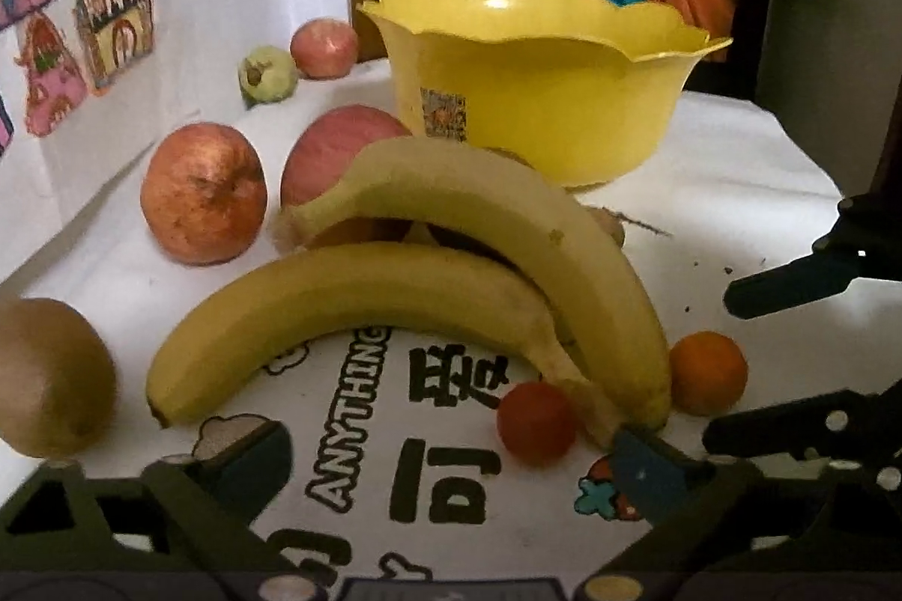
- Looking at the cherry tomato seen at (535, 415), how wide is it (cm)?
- Probably around 2.6 centimetres.
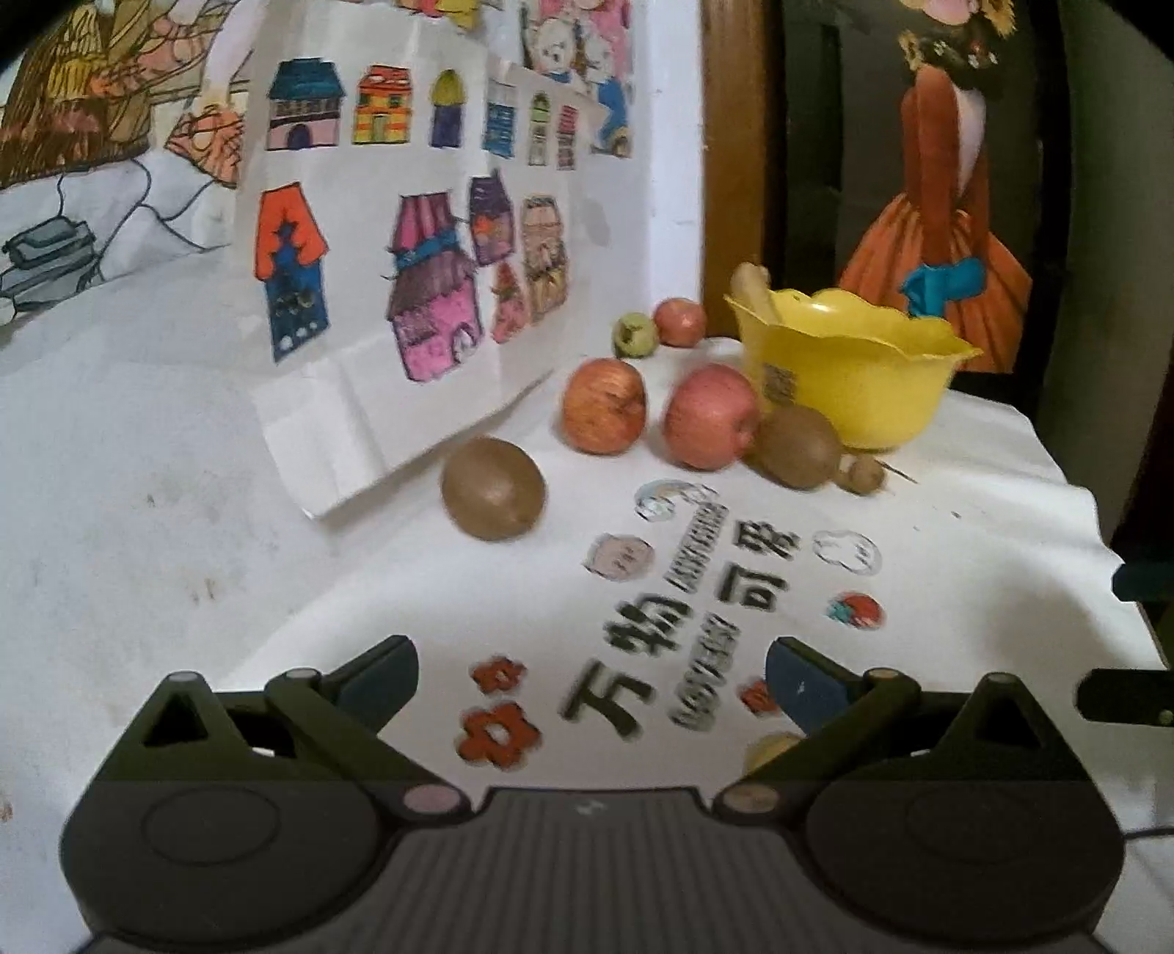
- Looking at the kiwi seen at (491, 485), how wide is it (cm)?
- Probably around 5.8 centimetres.
